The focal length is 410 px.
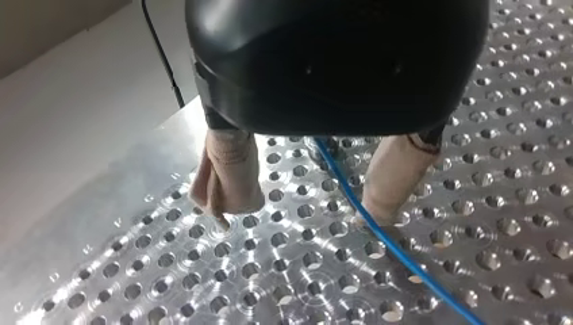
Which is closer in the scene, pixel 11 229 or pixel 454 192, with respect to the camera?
pixel 454 192

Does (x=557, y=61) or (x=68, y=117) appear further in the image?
(x=68, y=117)

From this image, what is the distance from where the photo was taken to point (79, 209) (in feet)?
0.777

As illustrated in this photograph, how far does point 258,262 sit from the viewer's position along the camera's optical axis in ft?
0.619

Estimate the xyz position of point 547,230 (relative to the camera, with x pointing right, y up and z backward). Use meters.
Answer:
(0.106, -0.023, -0.170)

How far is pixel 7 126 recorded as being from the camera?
1644 mm

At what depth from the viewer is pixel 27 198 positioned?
1.315 m

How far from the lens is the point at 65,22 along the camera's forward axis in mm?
2120

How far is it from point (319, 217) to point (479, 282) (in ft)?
0.242

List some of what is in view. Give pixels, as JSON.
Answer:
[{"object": "cable", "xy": [383, 234]}]

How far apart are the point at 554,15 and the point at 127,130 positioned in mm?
1408

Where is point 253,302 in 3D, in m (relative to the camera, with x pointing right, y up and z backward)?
(-0.016, -0.054, -0.175)

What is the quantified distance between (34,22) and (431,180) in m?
2.365

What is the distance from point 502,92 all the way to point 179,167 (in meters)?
0.190

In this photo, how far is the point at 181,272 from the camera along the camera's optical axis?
0.634 ft

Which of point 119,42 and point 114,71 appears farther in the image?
point 119,42

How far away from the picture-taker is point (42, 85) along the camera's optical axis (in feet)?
5.986

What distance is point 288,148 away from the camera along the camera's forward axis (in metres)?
0.237
